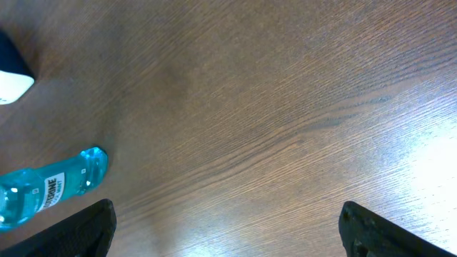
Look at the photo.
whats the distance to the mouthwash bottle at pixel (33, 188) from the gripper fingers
27.9 centimetres

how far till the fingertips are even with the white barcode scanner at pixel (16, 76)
26.9 centimetres

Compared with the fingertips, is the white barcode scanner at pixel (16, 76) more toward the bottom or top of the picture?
top

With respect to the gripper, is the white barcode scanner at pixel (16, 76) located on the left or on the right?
left

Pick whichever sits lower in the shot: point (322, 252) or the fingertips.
point (322, 252)

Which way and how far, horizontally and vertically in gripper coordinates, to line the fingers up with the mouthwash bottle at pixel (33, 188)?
22.1 centimetres to the left, then 10.1 centimetres down

